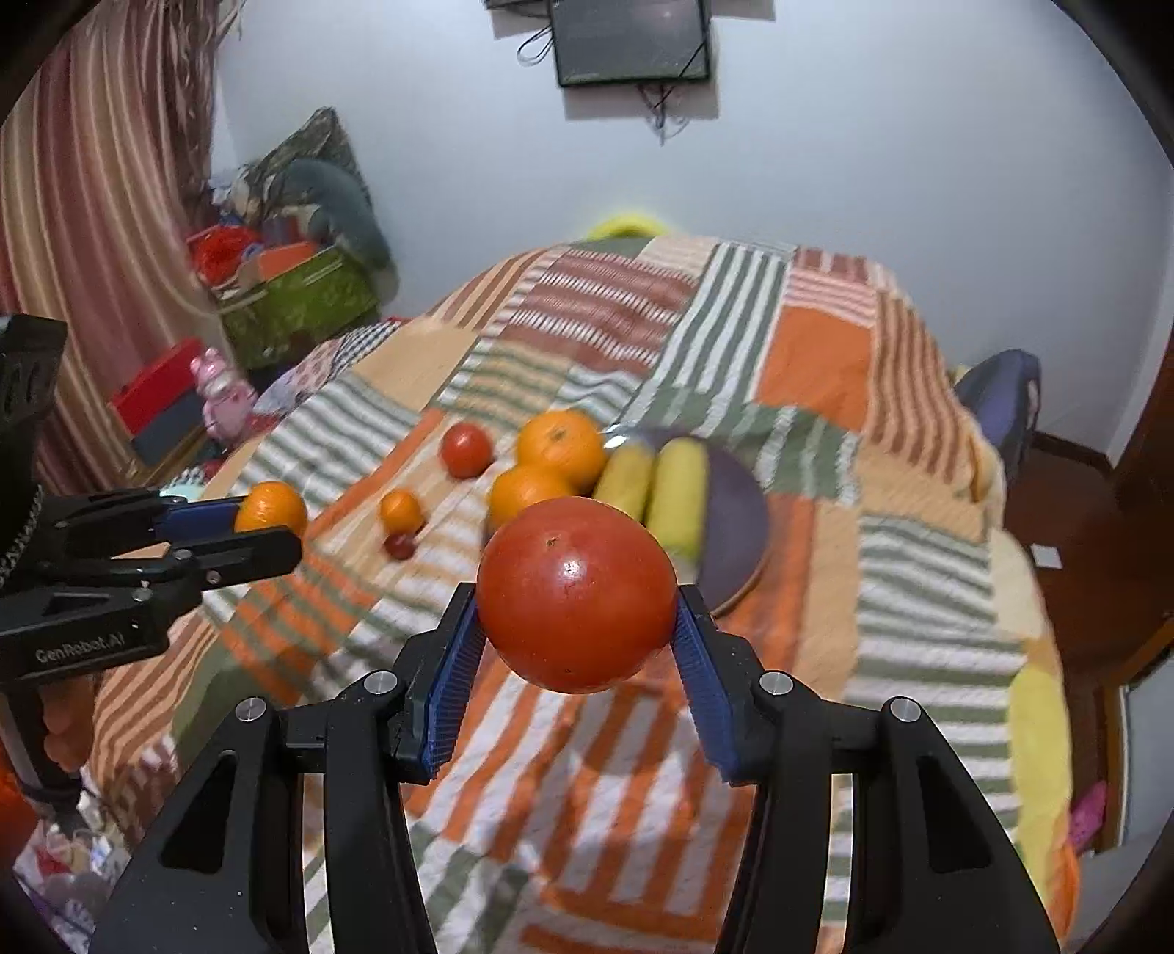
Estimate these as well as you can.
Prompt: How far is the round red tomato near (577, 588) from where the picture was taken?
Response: 9.2 cm

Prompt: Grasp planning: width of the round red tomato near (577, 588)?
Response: 4.5 cm

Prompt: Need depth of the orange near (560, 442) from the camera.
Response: 30.8 cm

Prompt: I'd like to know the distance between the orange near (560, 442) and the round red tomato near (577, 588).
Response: 22.3 cm

